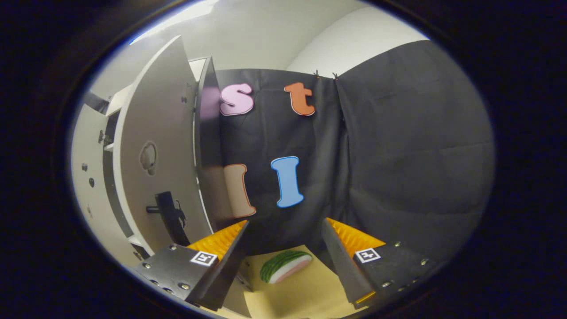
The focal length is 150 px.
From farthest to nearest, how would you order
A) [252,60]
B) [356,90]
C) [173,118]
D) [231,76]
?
1. [252,60]
2. [356,90]
3. [231,76]
4. [173,118]

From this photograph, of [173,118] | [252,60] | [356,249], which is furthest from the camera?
[252,60]

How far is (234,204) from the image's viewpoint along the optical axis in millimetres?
653

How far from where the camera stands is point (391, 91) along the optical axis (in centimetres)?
53.6

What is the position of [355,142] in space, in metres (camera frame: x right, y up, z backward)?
(0.468, 0.152, -0.834)

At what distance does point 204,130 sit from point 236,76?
606 millimetres

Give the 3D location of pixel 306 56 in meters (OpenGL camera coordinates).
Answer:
(0.298, 1.626, -1.379)

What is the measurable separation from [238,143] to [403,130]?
86.7cm

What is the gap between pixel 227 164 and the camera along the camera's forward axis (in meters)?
0.653

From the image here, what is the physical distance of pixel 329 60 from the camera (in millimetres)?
1018

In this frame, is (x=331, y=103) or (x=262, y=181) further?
(x=331, y=103)

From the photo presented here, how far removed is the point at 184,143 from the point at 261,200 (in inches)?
21.05

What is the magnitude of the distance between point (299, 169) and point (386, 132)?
1.848 ft

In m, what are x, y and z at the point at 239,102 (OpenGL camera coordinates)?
(-0.244, 0.373, -0.682)

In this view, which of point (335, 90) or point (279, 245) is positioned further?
point (335, 90)

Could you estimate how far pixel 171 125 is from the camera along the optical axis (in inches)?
7.75

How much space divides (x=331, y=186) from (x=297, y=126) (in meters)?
0.455

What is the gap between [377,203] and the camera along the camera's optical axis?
27.07 inches

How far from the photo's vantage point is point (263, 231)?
2.349 ft

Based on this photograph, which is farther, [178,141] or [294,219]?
[294,219]

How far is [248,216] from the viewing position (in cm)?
68.5

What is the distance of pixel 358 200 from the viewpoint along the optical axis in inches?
32.03

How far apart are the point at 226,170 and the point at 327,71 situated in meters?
1.338
